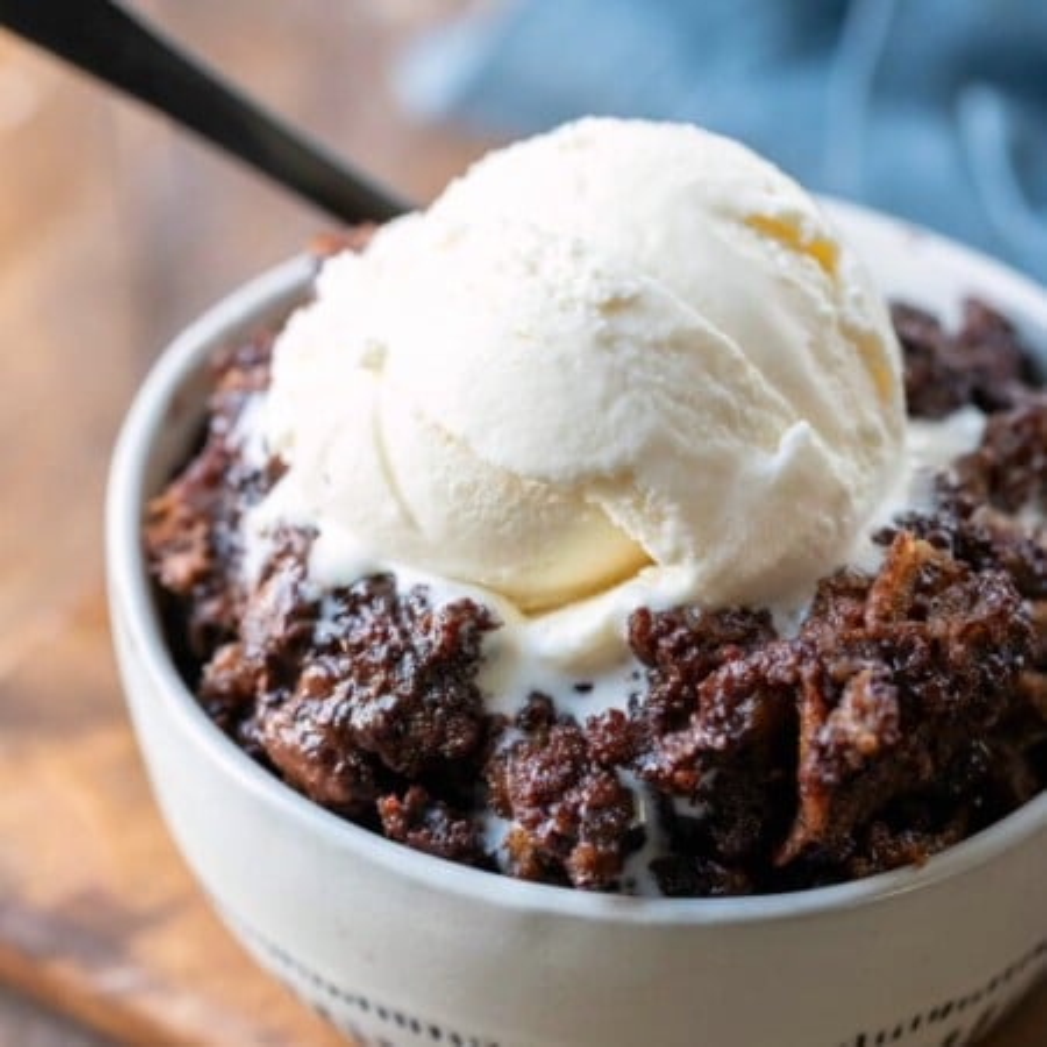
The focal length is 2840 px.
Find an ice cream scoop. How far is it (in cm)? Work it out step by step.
Pixel: (594, 380)
Endpoints: (268, 403), (896, 357)
Span in pixels = √((896 - 268)² + (403 - 357)²) = 630 px
Physical span ≈ 6.0 cm
Distance = focal length · physical span / span in pixels = 2840 · 6.0 / 630 = 27.0 cm
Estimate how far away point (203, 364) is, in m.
0.312
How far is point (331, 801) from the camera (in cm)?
26.4
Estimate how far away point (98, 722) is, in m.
0.330
